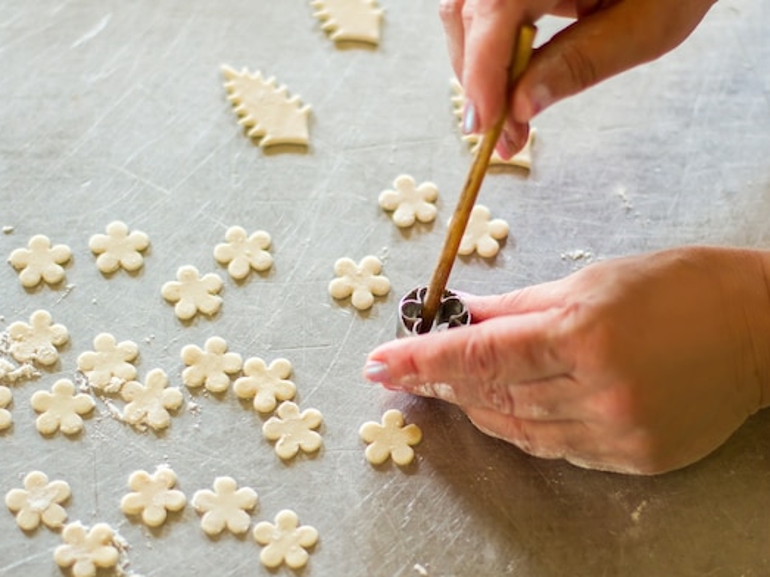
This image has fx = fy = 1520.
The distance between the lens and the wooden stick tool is 23.3 inches.
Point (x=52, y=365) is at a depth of 25.5 inches.
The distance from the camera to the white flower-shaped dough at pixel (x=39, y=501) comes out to 24.1 inches.
